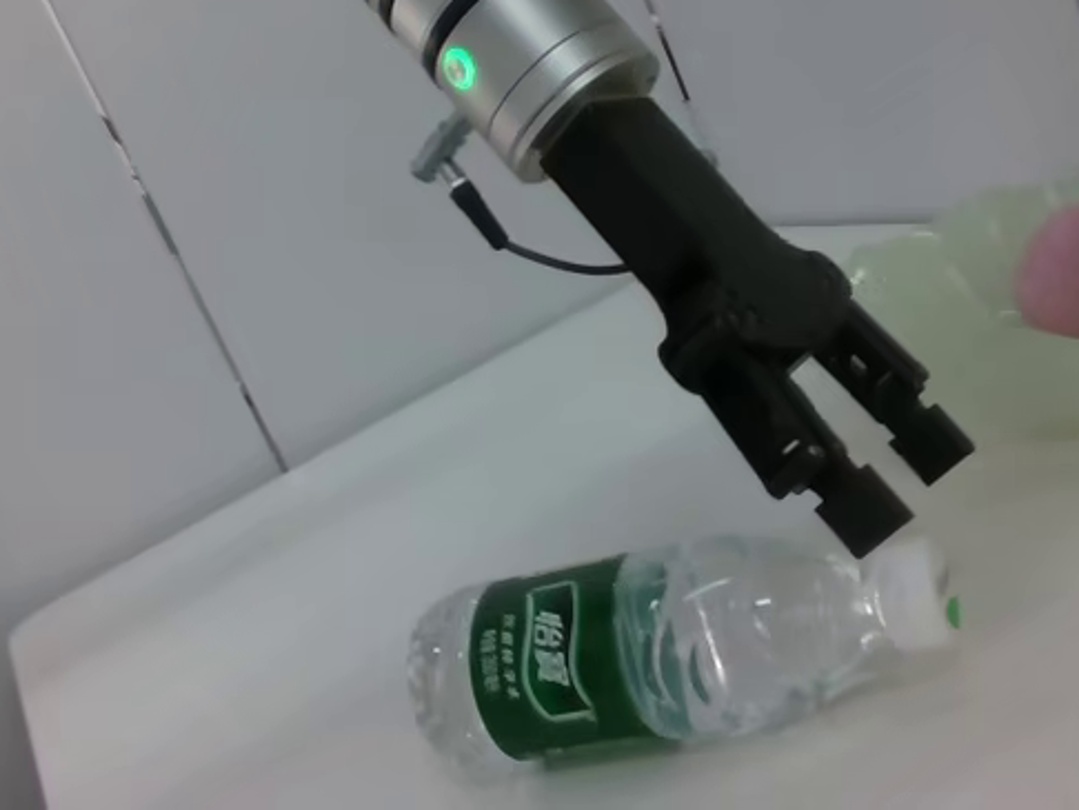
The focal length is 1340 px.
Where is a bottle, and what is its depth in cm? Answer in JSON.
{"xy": [716, 638], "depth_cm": 40.3}
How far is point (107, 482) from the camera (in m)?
0.90
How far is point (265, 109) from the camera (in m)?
0.93
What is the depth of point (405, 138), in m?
0.97
